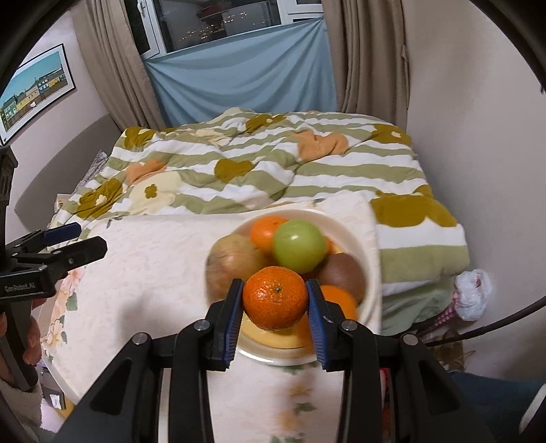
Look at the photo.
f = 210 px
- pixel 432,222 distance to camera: 35.7 centimetres
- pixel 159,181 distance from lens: 76.4 centimetres
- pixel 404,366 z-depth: 4.9 centimetres
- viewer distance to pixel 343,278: 19.4 centimetres
